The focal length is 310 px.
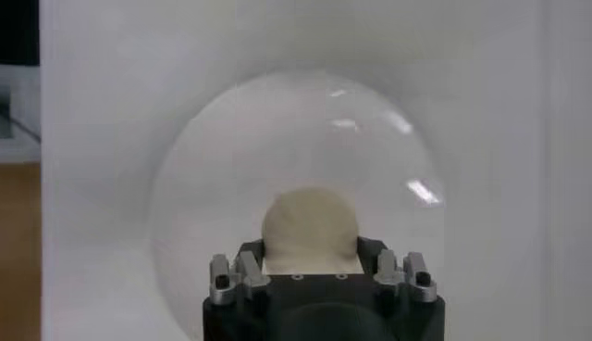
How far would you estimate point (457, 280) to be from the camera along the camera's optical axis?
0.380m

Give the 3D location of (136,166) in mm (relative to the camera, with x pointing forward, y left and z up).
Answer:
(294, 157, 10)

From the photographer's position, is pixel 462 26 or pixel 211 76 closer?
pixel 211 76

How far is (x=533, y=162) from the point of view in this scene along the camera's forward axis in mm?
411

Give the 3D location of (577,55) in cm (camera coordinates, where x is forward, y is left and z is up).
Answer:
(42.1, -38.9, 16.8)

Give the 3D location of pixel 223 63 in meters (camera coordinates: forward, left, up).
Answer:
(0.315, 0.078, 0.117)

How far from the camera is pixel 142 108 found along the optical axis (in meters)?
0.296

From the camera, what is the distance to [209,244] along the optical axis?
30.2cm

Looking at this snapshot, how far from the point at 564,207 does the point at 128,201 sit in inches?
21.65

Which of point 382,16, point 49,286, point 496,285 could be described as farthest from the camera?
point 496,285

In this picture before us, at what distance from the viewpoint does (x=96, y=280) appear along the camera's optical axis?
0.931 feet

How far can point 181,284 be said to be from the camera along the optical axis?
0.291 m

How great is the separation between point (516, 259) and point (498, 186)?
0.336 feet

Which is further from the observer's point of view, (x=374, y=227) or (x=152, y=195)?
(x=374, y=227)

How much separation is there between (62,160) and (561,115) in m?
0.598

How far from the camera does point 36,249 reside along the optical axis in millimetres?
916

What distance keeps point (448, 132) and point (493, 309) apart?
0.781 ft

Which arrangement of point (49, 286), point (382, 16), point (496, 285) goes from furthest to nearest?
1. point (496, 285)
2. point (382, 16)
3. point (49, 286)

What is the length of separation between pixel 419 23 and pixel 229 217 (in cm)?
32.0

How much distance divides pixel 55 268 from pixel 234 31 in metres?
0.286

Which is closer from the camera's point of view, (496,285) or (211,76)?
(211,76)

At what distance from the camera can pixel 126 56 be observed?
0.293m

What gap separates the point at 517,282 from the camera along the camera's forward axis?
0.403m
